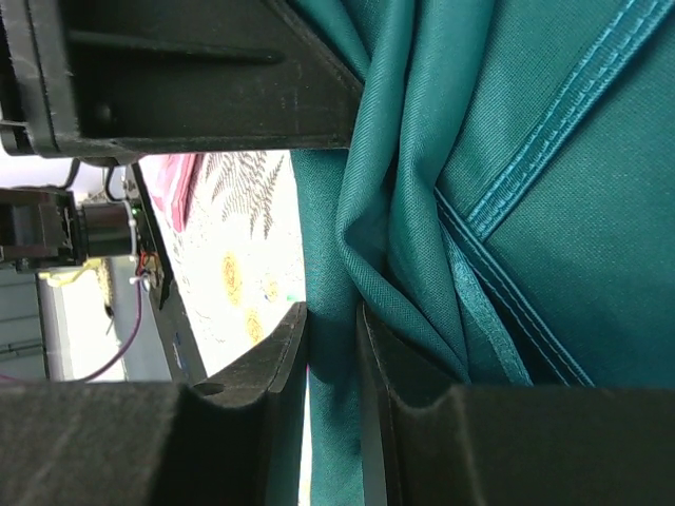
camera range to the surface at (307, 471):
21 cm.
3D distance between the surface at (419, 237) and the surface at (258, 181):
13 cm.
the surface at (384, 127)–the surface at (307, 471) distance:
18 cm.
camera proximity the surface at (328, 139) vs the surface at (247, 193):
The surface at (328, 139).
